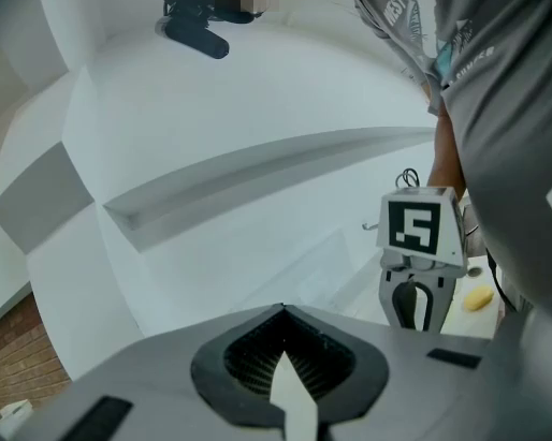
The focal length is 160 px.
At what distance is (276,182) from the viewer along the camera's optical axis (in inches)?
25.72

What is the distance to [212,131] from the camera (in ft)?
1.50

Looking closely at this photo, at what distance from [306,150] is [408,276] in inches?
26.84

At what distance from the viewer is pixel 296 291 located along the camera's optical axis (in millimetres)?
577

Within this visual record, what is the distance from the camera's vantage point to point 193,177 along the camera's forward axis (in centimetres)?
50.3

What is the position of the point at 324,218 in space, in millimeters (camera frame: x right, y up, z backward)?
(212, 10, -683)

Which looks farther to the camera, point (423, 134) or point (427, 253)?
point (423, 134)

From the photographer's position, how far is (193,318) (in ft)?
1.55

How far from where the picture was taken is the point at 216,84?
476mm

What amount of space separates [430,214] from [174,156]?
1.842 ft

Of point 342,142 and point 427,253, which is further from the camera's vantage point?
point 342,142

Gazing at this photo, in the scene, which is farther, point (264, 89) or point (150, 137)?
point (264, 89)

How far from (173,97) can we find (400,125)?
52.07 inches

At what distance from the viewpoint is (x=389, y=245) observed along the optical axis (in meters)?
0.14

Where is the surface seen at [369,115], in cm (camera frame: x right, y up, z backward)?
(53.0, 60.8, -74.9)

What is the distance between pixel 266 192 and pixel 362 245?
0.51 m

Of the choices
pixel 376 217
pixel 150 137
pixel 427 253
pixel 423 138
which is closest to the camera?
pixel 427 253

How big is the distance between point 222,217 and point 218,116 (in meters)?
0.35

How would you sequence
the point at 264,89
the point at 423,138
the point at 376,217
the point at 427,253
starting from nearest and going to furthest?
the point at 427,253 → the point at 264,89 → the point at 376,217 → the point at 423,138

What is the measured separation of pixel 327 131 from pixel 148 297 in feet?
3.03

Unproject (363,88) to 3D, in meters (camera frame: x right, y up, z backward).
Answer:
(0.556, 0.866, -0.798)

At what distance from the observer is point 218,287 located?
0.52m

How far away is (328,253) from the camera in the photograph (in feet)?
2.11
